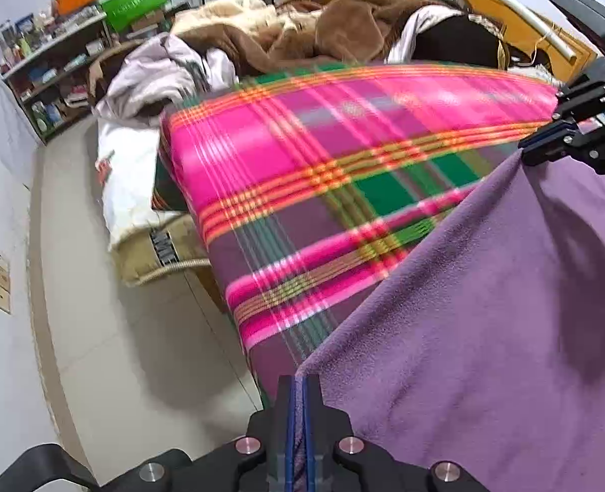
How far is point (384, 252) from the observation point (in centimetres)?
18.1

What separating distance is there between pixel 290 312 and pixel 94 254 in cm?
113.8

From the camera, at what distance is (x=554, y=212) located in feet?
0.610

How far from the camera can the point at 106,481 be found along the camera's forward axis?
1.877 ft

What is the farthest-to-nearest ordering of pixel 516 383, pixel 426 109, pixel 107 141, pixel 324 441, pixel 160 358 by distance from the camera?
pixel 160 358 > pixel 107 141 > pixel 426 109 > pixel 516 383 > pixel 324 441

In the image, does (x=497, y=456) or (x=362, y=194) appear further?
(x=362, y=194)

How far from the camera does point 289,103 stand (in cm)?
27.4

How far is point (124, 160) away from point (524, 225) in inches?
27.50

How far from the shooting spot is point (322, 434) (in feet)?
0.247

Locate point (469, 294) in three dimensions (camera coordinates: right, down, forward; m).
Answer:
(0.094, 0.024, 0.155)

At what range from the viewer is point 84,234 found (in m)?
1.041

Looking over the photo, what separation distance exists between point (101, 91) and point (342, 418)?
1058mm

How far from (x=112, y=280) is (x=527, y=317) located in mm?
1118

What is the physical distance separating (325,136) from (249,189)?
82 mm

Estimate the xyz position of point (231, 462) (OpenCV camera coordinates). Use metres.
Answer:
(-0.018, 0.053, 0.062)

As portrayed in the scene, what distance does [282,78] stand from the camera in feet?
1.003

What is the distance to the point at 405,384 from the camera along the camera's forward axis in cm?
12.5

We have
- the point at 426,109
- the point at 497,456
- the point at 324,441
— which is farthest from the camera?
the point at 426,109

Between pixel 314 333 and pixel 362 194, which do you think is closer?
pixel 314 333

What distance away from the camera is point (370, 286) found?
168 millimetres

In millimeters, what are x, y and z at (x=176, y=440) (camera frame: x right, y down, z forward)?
(-350, 510, 666)

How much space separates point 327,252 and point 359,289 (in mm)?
29

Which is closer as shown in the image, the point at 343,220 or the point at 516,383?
the point at 516,383
